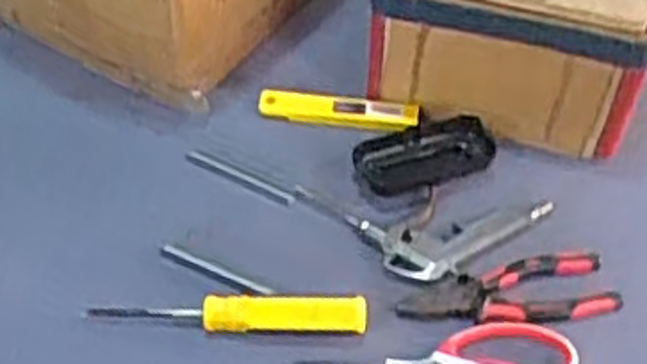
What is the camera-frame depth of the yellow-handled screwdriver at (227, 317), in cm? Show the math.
Edges: (86, 314), (369, 314)
Physical span parallel to the image plane ≈ 20.0 cm
Apparent span = 369 - 86 = 283 px
Focal length ≈ 1000 px
Depth = focal length * physical span / apparent span = 1000 * 20.0 / 283 = 70.7 cm
